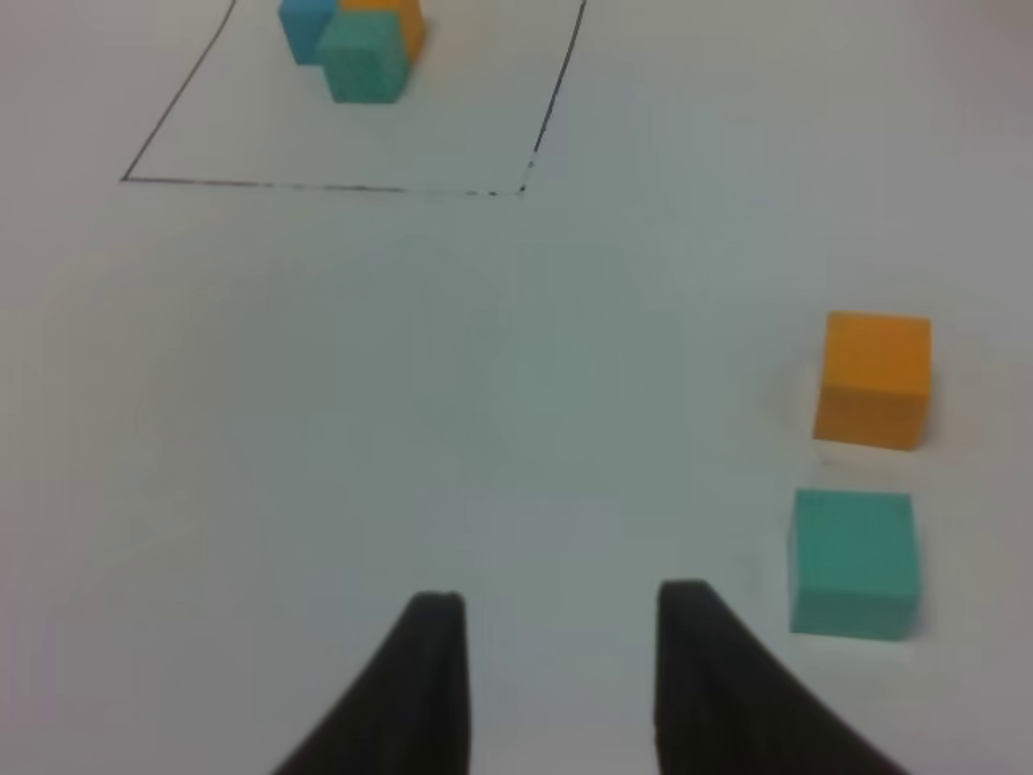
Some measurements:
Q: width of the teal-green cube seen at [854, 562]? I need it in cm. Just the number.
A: 4.1
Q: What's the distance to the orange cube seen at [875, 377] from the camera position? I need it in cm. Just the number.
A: 38.9
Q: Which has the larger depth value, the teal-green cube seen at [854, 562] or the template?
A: template
